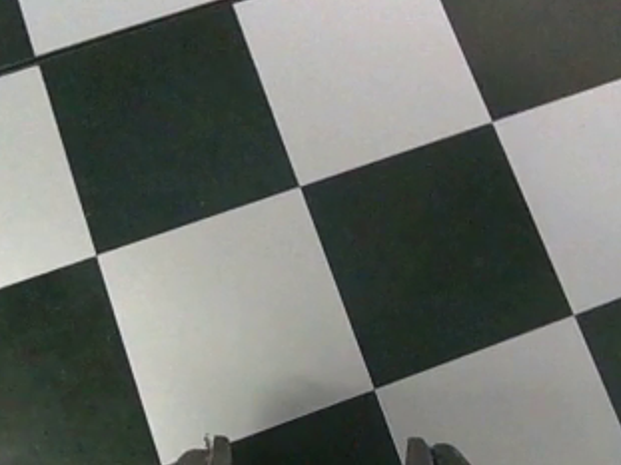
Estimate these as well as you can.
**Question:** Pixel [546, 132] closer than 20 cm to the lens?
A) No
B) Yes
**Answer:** B) Yes

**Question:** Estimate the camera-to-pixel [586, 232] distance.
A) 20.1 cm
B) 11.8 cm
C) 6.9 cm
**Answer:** B) 11.8 cm

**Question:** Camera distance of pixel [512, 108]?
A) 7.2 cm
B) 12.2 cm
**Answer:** B) 12.2 cm

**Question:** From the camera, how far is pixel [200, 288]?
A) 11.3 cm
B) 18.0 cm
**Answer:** A) 11.3 cm

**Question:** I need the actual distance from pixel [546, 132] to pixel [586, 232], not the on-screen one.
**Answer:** 1.7 cm

